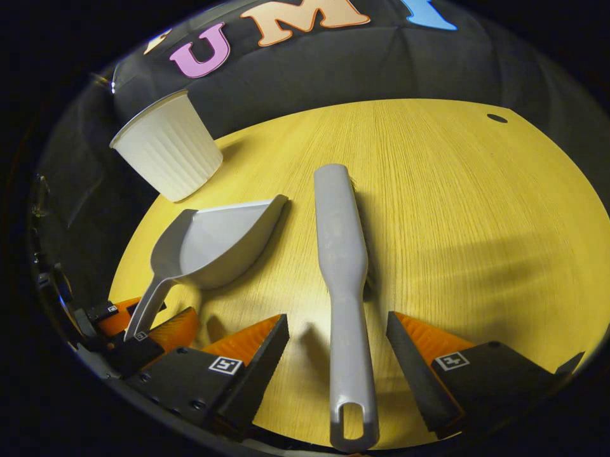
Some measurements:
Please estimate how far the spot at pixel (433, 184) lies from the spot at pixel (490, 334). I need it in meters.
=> 0.194 m
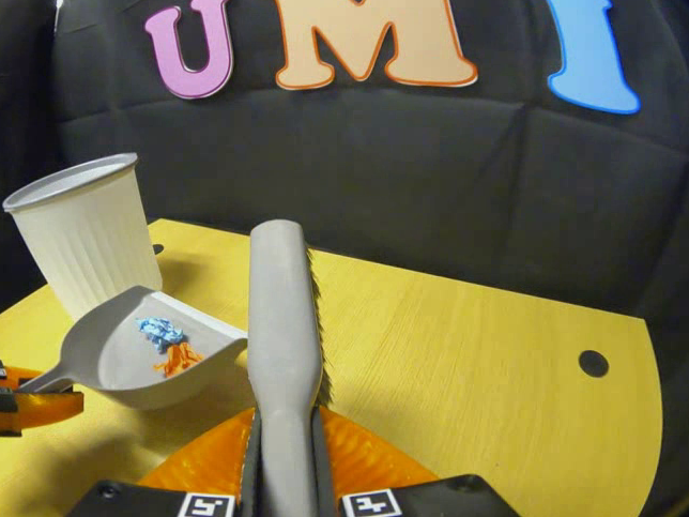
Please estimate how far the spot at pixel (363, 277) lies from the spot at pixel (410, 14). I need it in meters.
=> 0.598 m
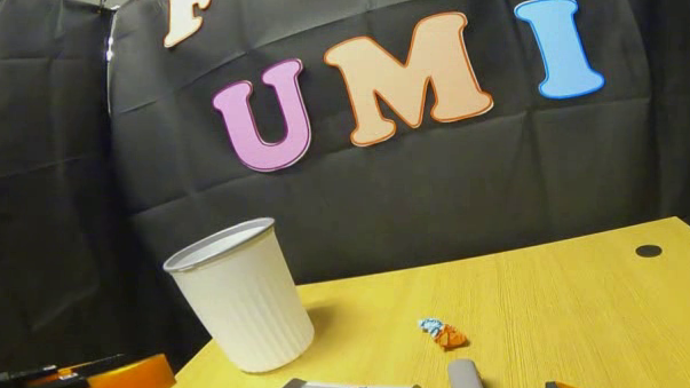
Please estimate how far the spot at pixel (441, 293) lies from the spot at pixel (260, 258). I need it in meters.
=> 0.386 m
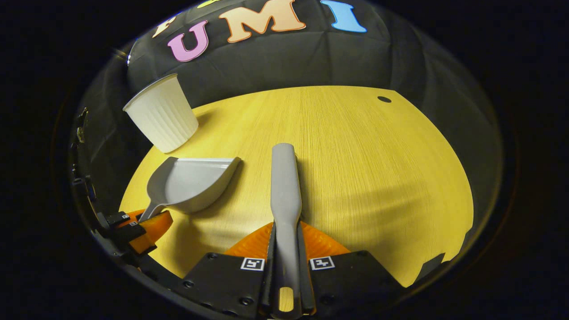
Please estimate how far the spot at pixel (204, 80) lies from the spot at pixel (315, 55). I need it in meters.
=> 0.478 m
